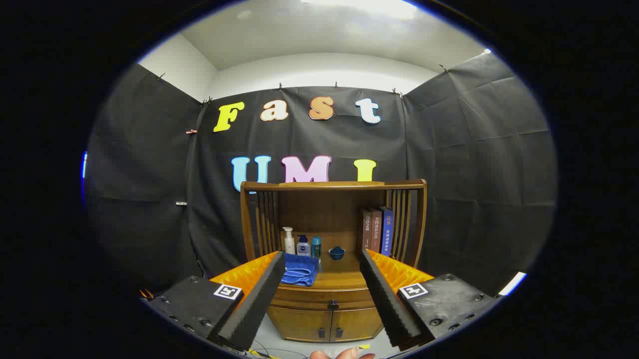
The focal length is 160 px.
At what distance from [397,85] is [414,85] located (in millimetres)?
248

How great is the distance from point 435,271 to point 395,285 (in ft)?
3.839

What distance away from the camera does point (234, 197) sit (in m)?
1.088

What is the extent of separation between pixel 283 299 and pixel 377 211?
20.64 inches

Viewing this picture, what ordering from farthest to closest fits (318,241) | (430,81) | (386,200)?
(430,81), (386,200), (318,241)

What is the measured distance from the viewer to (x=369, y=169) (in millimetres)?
1159

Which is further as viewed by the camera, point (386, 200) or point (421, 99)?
point (421, 99)

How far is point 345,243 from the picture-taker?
2.534ft

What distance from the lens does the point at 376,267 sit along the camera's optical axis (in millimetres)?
105

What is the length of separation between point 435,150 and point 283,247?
3.969ft

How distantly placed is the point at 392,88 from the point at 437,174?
1.093 meters

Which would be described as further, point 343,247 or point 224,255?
point 224,255

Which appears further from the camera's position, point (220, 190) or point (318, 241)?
point (220, 190)

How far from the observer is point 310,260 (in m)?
0.562

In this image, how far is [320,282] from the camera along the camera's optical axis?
472mm

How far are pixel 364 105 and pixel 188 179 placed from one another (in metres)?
1.638

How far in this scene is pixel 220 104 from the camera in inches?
44.71

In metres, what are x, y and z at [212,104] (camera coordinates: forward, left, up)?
(1.125, 1.089, 0.924)

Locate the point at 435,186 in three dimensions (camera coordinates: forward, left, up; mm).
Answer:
(933, -767, -3)

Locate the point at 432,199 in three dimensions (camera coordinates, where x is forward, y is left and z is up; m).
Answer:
(0.947, -0.751, -0.102)

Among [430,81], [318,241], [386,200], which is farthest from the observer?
[430,81]

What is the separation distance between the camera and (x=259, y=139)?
114.4 centimetres

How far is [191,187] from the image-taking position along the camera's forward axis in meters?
1.021
